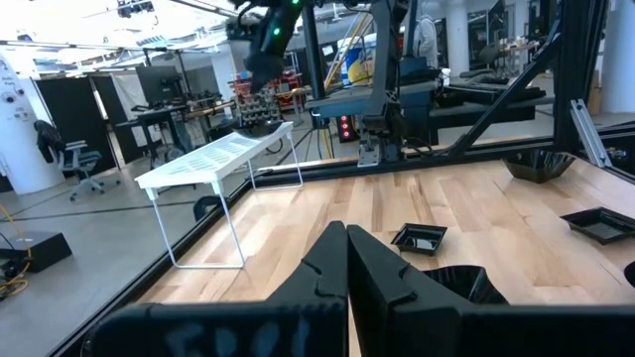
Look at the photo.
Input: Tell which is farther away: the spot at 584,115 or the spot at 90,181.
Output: the spot at 90,181
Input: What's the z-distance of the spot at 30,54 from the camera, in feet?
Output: about 13.4 feet
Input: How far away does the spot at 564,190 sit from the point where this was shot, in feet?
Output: about 1.5 feet
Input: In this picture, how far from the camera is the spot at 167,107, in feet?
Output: about 12.7 feet
